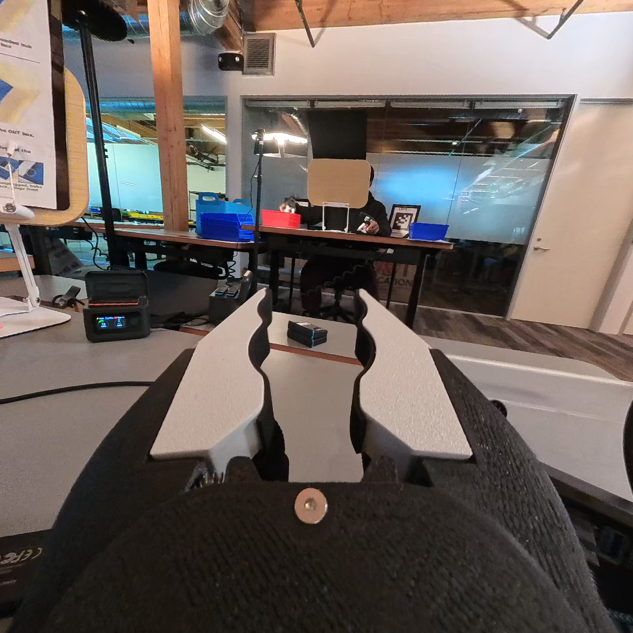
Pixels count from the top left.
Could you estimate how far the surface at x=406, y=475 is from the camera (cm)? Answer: 7 cm
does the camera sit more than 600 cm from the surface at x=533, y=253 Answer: nope
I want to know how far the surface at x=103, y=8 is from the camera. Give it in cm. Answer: 144 cm
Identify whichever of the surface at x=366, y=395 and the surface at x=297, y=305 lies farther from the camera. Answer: the surface at x=297, y=305
